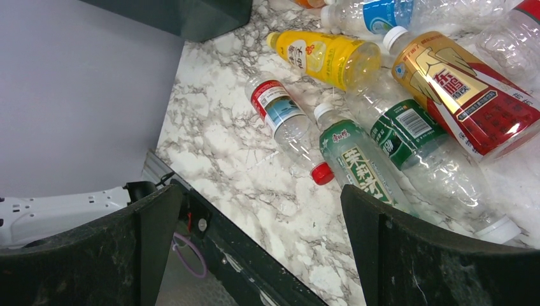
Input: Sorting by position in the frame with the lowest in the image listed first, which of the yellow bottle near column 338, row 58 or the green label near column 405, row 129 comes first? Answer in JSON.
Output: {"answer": "the green label"}
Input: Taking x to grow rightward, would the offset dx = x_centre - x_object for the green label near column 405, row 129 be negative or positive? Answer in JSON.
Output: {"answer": "negative"}
